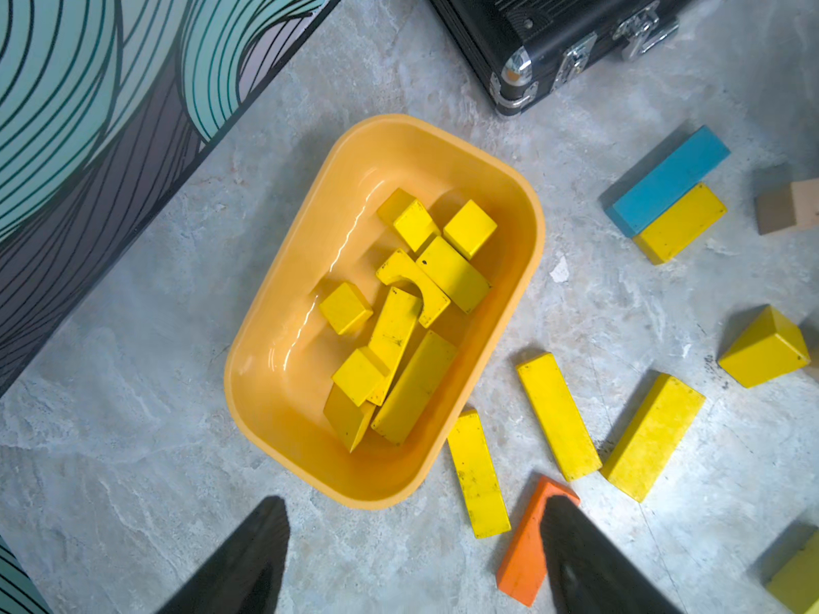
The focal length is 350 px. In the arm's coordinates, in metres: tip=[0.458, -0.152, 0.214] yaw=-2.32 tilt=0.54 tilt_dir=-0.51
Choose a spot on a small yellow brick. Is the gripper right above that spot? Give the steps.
Small yellow brick: pixel (670, 406)
Spot straight below the gripper: (446, 394)
Offset right in the image: about 0.169 m
Offset up in the image: about -0.010 m
Image right, in the arm's axes = (cos(yaw), sin(yaw)) = (cos(-2.32), sin(-2.32)) = (-0.681, -0.732)
Image up, in the arm's axes = (-sin(yaw), cos(yaw)) = (0.732, -0.681)
Move = offset right * image right + offset up * image up = 0.169 * (-0.681, -0.732) + (-0.010) * (0.732, -0.681) = (-0.122, -0.117) m
New position = tip + move = (0.458, -0.152) + (-0.122, -0.117) = (0.336, -0.269) m
Distance to move = sqrt((-0.122)^2 + (-0.117)^2) = 0.169 m
Lined up (within 0.02 m)? 0.169 >= 0.02, so no
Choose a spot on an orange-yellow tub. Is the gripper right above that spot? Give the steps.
Orange-yellow tub: pixel (288, 352)
Spot straight below the gripper: (446, 394)
Offset right in the image: about -0.140 m
Offset up in the image: about 0.028 m
Image right, in the arm's axes = (cos(yaw), sin(yaw)) = (cos(-2.32), sin(-2.32)) = (-0.681, -0.732)
Image up, in the arm's axes = (-sin(yaw), cos(yaw)) = (0.732, -0.681)
Move = offset right * image right + offset up * image up = -0.140 * (-0.681, -0.732) + 0.028 * (0.732, -0.681) = (0.116, 0.083) m
New position = tip + move = (0.458, -0.152) + (0.116, 0.083) = (0.574, -0.069) m
Distance to move = sqrt(0.116^2 + 0.083^2) = 0.143 m
Lined up (within 0.02 m)? 0.143 >= 0.02, so no
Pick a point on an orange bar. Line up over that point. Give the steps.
Orange bar: pixel (520, 576)
Spot straight below the gripper: (446, 394)
Offset right in the image: about 0.055 m
Offset up in the image: about -0.135 m
Image right, in the arm's axes = (cos(yaw), sin(yaw)) = (cos(-2.32), sin(-2.32)) = (-0.681, -0.732)
Image up, in the arm's axes = (-sin(yaw), cos(yaw)) = (0.732, -0.681)
Move = offset right * image right + offset up * image up = 0.055 * (-0.681, -0.732) + (-0.135) * (0.732, -0.681) = (-0.136, 0.052) m
New position = tip + move = (0.458, -0.152) + (-0.136, 0.052) = (0.322, -0.100) m
Distance to move = sqrt((-0.136)^2 + 0.052^2) = 0.146 m
Lined up before the move (within 0.02 m)? 0.146 >= 0.02, so no
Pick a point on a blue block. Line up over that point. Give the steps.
Blue block: pixel (697, 156)
Spot straight below the gripper: (446, 394)
Offset right in the image: about 0.195 m
Offset up in the image: about 0.169 m
Image right, in the arm's axes = (cos(yaw), sin(yaw)) = (cos(-2.32), sin(-2.32)) = (-0.681, -0.732)
Image up, in the arm's axes = (-sin(yaw), cos(yaw)) = (0.732, -0.681)
Move = offset right * image right + offset up * image up = 0.195 * (-0.681, -0.732) + 0.169 * (0.732, -0.681) = (-0.009, -0.258) m
New position = tip + move = (0.458, -0.152) + (-0.009, -0.258) = (0.449, -0.410) m
Distance to move = sqrt((-0.009)^2 + (-0.258)^2) = 0.258 m
Lined up before the move (within 0.02 m)? 0.258 >= 0.02, so no
